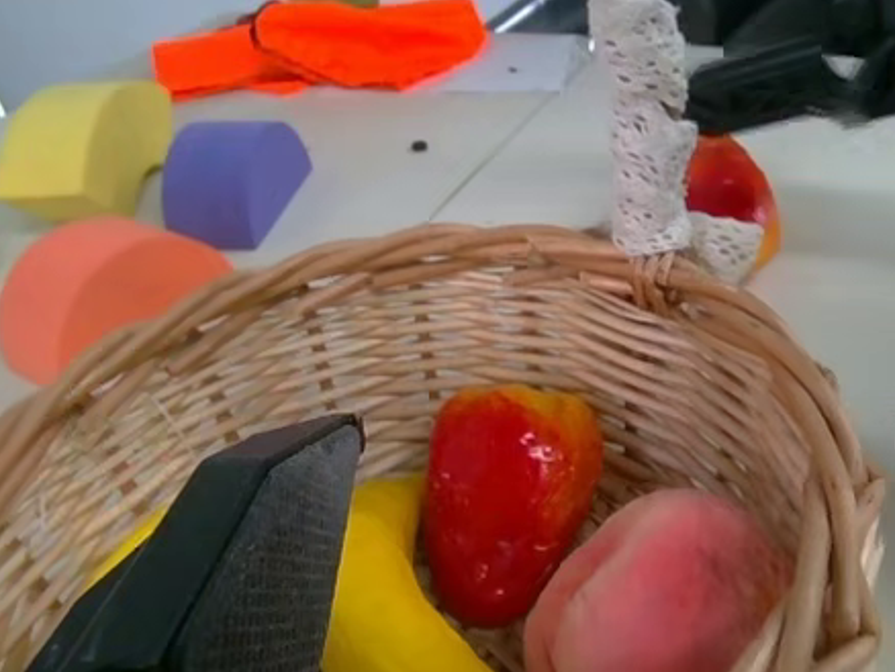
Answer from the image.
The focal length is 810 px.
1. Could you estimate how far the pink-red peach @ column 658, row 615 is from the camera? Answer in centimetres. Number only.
17.1
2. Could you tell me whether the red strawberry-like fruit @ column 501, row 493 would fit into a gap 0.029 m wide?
no
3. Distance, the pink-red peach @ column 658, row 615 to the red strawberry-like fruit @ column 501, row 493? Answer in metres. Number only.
0.068
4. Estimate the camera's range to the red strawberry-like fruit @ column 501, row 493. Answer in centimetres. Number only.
22.4
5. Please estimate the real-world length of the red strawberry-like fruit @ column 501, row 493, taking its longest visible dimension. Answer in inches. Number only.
2.7
